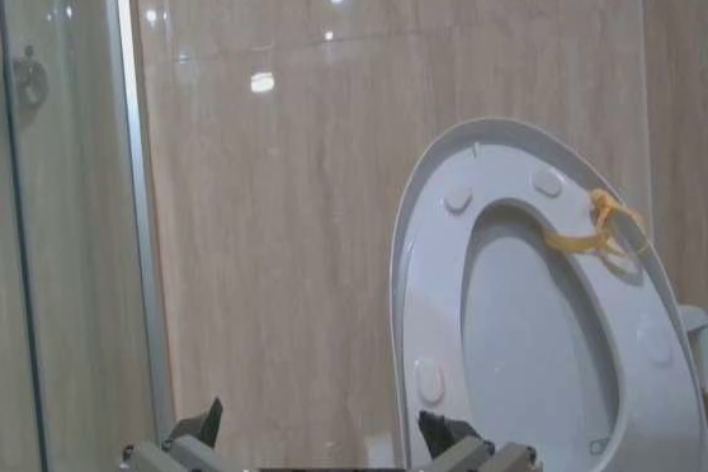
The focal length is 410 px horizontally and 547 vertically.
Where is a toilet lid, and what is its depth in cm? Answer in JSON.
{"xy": [546, 347], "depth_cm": 59.0}
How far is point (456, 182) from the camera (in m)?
0.599
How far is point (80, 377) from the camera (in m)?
0.586
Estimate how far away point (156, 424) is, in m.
0.797
